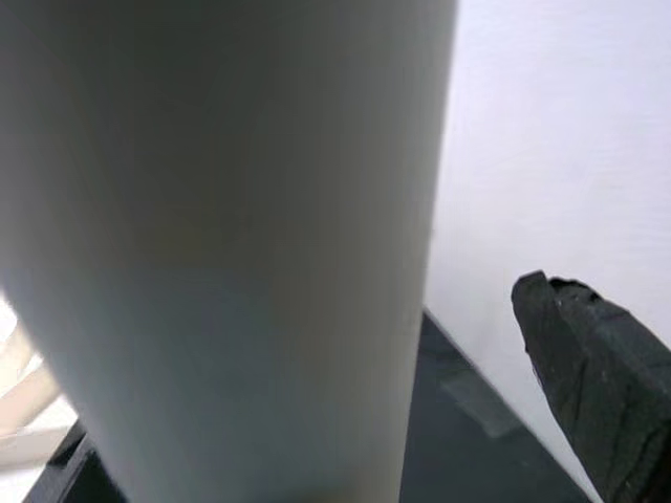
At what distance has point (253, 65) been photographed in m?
0.041

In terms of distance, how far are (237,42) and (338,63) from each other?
1.7 cm

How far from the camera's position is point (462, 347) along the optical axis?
1.300 ft

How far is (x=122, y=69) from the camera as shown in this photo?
0.162 feet

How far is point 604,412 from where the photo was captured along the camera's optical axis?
0.066 m

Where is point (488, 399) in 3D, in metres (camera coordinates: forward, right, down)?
(0.376, 0.132, 0.137)

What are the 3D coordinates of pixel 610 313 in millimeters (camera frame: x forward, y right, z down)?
(72, 46, 12)

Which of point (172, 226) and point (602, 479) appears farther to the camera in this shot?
point (602, 479)

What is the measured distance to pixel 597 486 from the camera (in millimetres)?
67

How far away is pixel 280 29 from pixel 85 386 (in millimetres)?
51

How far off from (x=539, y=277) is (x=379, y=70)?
0.059m

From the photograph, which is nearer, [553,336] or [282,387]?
[282,387]

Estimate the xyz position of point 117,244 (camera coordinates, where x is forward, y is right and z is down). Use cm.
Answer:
(4.4, -2.4, 0.0)

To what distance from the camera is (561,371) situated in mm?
75

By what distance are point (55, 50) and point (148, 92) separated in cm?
2.3

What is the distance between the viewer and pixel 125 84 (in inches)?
1.89

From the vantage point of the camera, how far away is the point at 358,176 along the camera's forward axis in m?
0.058

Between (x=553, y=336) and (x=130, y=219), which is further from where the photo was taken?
(x=553, y=336)

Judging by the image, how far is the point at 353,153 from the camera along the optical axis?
5.6cm
